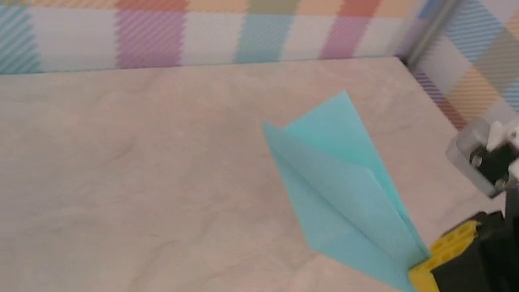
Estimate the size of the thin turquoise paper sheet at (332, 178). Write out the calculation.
True size ~ 14.5 cm
Edges: (301, 117), (385, 282)
Size in the image = sqrt((385 - 301)**2 + (282 - 117)**2) = 185 px
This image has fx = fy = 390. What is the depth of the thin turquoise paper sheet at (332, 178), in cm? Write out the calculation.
Depth = focal length * true size / size in the image = 390 * 14.5 / 185 = 30.6 cm
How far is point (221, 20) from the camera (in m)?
0.556
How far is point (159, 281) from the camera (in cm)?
38.9
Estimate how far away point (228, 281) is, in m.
0.416
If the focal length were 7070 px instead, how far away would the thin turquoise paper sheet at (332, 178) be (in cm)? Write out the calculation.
Depth = focal length * true size / size in the image = 7070 * 14.5 / 185 = 554.1 cm
